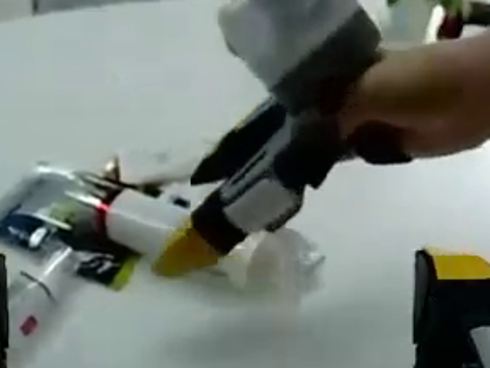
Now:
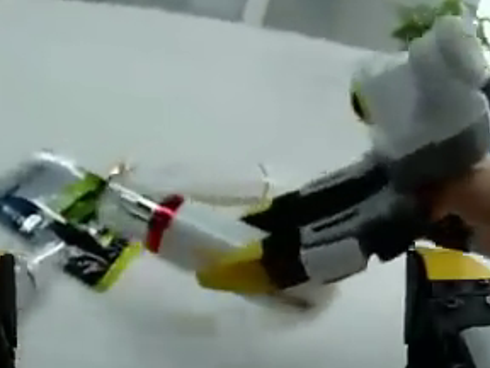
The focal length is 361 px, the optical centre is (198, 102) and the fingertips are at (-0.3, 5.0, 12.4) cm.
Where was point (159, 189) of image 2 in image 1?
[151, 177]
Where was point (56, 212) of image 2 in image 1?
[60, 220]
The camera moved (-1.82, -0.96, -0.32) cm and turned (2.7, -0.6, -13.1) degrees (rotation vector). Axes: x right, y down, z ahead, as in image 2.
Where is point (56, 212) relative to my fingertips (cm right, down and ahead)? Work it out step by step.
In image 1: (60, 220)
Lens distortion: too large to triangulate
Depth ≈ 30.3 cm
Right of the camera ≈ -13.0 cm
Down from the camera ≈ 10.1 cm
From the fingertips = (right, down, depth) - fingertips = (-13.0, 10.1, 30.3) - (-0.3, 5.0, 12.4) = (-12.7, 5.1, 17.9) cm
Would closing now pinch that exact spot? no
